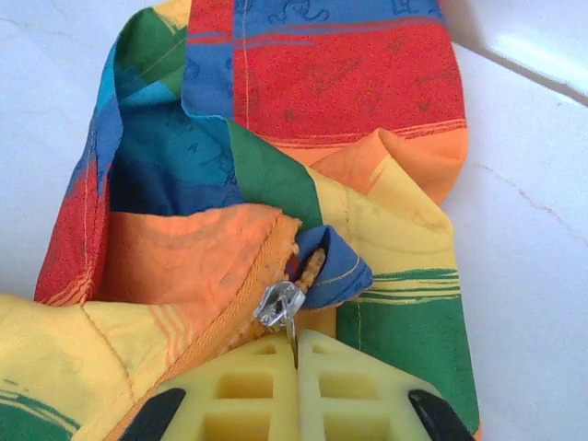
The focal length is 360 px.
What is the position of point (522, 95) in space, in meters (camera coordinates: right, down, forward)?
(0.121, -0.066, 0.190)

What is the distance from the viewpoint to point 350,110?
172mm

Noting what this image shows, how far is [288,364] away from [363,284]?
3.6cm

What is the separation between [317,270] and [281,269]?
0.036 feet

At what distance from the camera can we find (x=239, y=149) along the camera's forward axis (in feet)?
0.42

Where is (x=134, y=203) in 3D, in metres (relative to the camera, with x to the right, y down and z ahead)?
(-0.071, -0.007, 0.159)

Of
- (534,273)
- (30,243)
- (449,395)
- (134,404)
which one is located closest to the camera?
(134,404)

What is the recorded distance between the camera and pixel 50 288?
4.95 inches

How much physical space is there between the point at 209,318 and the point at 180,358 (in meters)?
0.01

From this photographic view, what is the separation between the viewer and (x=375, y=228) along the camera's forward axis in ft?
0.41

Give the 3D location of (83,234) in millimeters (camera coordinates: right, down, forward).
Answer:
(-74, 5, 126)

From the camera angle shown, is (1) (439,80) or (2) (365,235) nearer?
(2) (365,235)

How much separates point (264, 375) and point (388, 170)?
98mm

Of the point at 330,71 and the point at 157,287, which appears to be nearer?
the point at 157,287

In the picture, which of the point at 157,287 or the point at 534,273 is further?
the point at 534,273

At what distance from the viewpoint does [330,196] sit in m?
0.12

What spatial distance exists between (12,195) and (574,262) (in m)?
0.30

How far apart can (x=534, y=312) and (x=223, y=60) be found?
0.18 m

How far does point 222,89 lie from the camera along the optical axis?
0.576ft

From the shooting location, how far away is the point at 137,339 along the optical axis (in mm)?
95

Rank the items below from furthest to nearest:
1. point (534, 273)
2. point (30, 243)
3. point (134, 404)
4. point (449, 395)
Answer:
point (30, 243) → point (534, 273) → point (449, 395) → point (134, 404)

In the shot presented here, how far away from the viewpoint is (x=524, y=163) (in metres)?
0.18

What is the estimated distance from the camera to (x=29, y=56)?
25.7 centimetres
